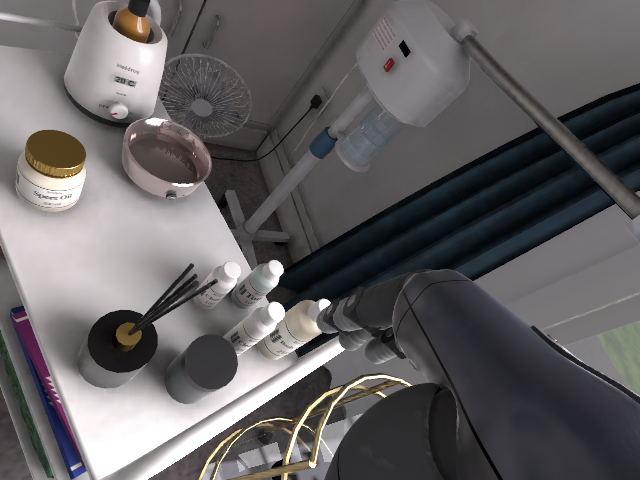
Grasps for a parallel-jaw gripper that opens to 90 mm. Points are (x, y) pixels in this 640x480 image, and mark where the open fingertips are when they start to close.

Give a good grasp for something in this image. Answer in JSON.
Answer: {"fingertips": [[154, 296], [193, 272]]}

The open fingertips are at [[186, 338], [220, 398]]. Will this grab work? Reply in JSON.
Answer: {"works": true}

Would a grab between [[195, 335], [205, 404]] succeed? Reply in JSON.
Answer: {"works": true}

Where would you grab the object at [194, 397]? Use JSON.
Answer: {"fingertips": [[193, 334], [209, 406]]}

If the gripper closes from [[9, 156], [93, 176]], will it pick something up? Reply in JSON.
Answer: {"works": true}

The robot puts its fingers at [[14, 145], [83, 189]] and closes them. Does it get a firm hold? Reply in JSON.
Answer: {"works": true}

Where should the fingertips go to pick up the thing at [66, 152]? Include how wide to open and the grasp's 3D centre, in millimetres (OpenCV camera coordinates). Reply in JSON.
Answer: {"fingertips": [[9, 156], [93, 176]], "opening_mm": 89, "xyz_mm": [-336, -92, 498]}

